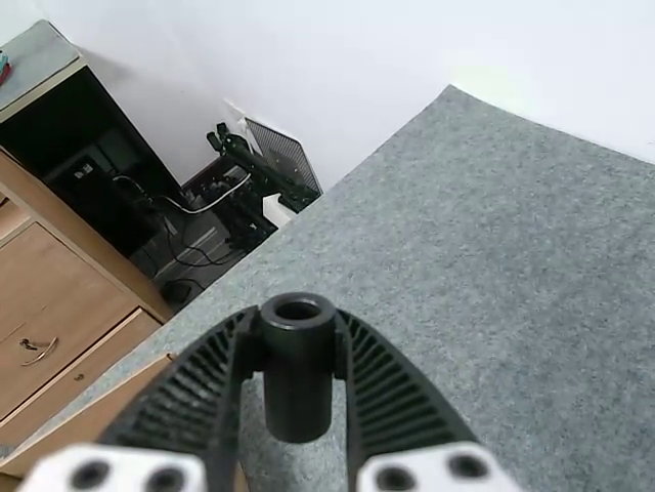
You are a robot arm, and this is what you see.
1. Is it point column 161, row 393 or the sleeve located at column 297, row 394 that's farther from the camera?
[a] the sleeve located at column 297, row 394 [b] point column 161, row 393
a
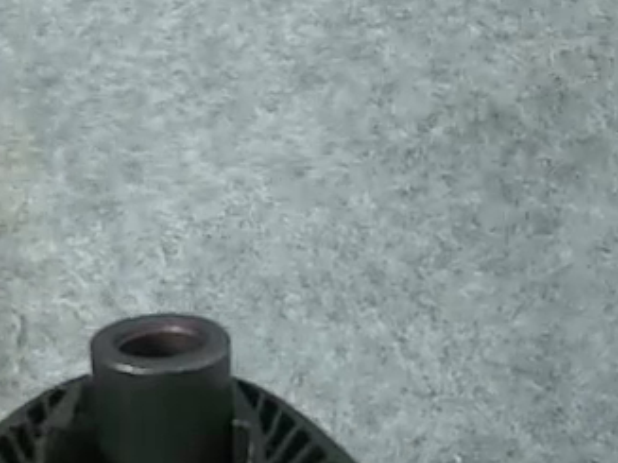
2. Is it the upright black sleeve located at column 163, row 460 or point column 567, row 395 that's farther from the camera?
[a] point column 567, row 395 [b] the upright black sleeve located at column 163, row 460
a
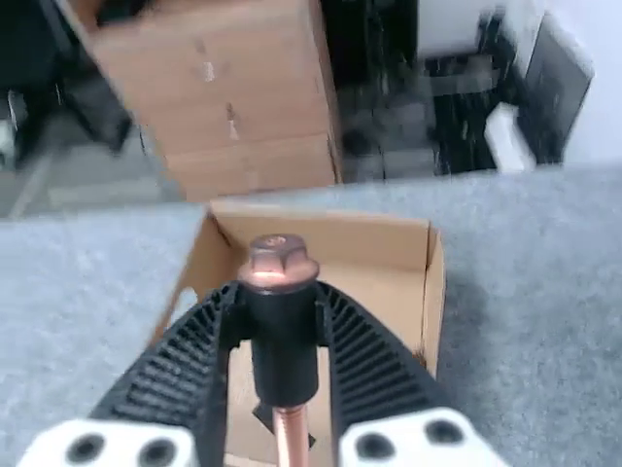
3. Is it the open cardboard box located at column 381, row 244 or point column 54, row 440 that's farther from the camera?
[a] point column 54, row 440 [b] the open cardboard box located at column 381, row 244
b
